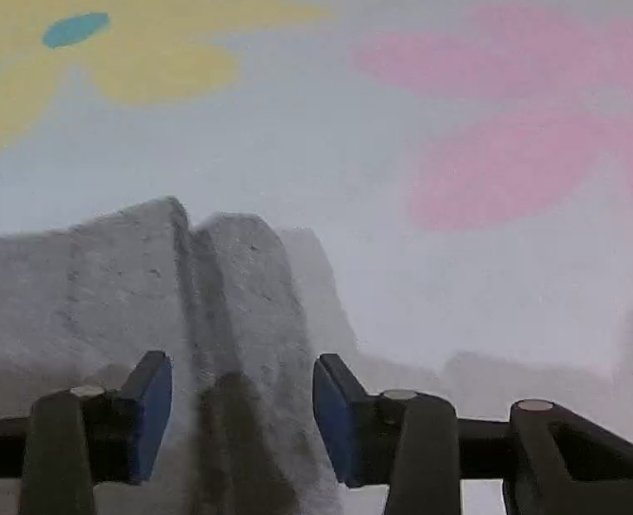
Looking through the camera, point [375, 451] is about 10.1 cm away.
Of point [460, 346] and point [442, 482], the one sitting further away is point [460, 346].
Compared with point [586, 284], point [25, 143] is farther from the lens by 5.7 cm.
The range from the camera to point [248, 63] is 36.9 cm.
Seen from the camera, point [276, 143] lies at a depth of 32.8 cm.
